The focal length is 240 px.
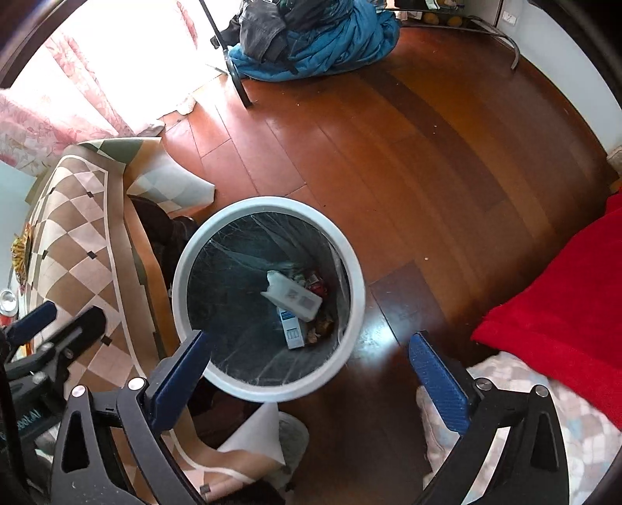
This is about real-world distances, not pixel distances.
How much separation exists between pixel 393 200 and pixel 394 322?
285 mm

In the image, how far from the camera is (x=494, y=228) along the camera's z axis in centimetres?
47.6

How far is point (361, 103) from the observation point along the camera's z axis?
61.1cm

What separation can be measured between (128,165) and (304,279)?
458 millimetres

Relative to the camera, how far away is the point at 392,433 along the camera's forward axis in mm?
443

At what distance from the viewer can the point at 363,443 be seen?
1.480ft

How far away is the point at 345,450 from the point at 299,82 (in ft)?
3.724

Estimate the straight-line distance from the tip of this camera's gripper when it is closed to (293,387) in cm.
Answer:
15.8

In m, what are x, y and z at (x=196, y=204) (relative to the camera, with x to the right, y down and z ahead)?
(-0.316, -0.165, 0.605)

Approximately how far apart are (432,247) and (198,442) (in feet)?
1.939

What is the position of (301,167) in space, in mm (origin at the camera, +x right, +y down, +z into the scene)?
(-21, -257, 601)

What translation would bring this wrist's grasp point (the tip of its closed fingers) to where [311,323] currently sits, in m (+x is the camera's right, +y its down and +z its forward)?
(0.003, 0.080, 0.330)

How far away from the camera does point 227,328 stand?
36.3 cm

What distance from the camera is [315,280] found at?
1.556ft

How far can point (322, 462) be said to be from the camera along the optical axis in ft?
1.498

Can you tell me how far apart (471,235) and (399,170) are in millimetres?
247

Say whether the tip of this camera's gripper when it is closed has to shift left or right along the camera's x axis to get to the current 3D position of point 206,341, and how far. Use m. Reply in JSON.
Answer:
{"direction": "left", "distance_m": 0.050}

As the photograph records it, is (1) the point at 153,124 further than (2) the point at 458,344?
Yes

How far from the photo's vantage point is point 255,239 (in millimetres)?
361

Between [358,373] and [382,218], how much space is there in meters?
0.359

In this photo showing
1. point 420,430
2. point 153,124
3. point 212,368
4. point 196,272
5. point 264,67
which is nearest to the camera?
point 212,368

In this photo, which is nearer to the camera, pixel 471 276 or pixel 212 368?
pixel 212 368

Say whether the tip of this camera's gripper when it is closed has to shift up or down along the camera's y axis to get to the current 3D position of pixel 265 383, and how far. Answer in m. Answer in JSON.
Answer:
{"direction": "down", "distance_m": 0.115}

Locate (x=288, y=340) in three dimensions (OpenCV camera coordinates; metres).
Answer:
(-0.040, 0.148, 0.448)

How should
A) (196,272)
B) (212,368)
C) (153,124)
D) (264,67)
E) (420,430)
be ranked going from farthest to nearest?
(153,124) > (264,67) > (420,430) > (196,272) > (212,368)

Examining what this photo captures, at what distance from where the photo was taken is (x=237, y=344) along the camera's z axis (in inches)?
14.15
